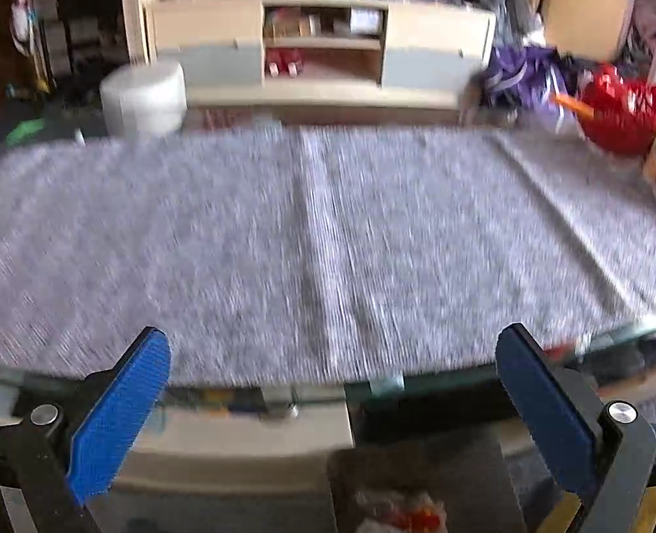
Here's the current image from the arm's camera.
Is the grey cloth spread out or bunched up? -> Spread out, with some creases
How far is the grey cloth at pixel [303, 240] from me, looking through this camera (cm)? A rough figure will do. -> 39 cm
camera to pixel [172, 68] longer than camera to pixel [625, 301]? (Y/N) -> Y
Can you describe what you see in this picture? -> A grey cloth is spread over a glass-edged table in front of my two blue-padded gripper fingers, with a low cabinet, a white round object and shiny purple and red items in the background.
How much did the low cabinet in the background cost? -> I can't tell what the cabinet cost from a photo.
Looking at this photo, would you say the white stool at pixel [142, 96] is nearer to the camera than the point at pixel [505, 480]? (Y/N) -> N
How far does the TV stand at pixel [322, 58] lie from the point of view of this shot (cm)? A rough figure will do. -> 170 cm
